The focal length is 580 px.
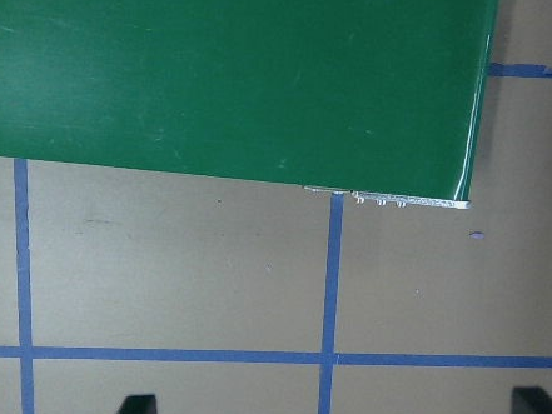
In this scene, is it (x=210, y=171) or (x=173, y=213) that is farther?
(x=173, y=213)

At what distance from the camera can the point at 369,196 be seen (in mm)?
384

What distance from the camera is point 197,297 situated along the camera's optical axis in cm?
47.1

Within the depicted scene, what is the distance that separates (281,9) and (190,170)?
0.118 meters

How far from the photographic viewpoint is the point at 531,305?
0.477 meters

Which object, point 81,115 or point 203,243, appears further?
point 203,243

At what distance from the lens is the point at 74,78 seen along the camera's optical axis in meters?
0.369

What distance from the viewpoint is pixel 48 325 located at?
0.475m

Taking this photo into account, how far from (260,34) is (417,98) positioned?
10.9 centimetres

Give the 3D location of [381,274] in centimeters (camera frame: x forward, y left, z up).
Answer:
(47.0, -8.5, -5.5)

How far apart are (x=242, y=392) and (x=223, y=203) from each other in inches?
6.36

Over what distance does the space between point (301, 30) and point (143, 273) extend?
0.229m

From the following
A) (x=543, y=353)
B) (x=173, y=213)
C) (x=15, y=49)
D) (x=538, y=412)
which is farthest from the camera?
(x=543, y=353)

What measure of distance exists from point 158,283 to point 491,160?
282mm

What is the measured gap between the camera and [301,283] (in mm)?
470

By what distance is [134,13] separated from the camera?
36.2cm

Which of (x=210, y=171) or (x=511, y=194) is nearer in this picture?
(x=210, y=171)

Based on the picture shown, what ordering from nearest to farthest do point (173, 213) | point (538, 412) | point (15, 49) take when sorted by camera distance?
point (538, 412), point (15, 49), point (173, 213)

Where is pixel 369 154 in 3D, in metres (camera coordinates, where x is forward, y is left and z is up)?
(0.379, -0.062, 0.035)

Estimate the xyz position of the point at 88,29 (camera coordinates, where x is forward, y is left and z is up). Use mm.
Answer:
(364, 118, 112)

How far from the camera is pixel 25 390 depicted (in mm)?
487

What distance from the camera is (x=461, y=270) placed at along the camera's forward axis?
0.470 metres

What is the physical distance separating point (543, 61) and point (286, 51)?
0.694 ft
